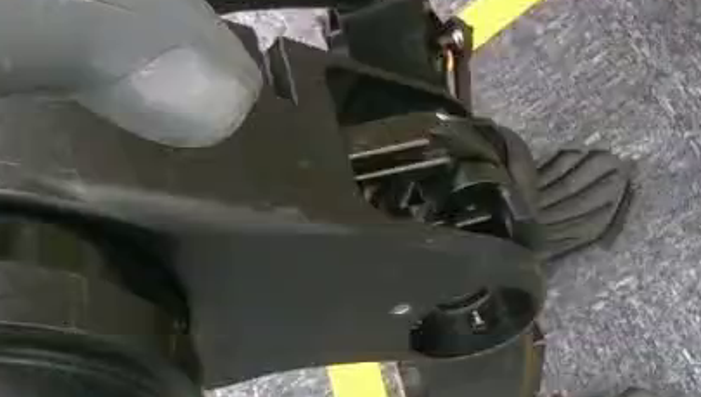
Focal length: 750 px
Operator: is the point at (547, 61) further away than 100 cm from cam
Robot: No
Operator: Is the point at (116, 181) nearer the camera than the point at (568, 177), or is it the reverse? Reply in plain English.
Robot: It's the point at (116, 181).
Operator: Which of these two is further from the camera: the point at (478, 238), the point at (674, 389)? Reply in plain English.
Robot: The point at (674, 389) is deeper.
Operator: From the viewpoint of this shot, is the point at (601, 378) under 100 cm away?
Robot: Yes
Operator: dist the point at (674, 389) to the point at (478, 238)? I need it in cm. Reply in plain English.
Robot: The distance is about 42.7 cm.
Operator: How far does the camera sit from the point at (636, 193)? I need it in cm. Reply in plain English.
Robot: The depth is 68.8 cm.
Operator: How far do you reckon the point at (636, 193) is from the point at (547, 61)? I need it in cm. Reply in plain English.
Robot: Looks like 18.1 cm.
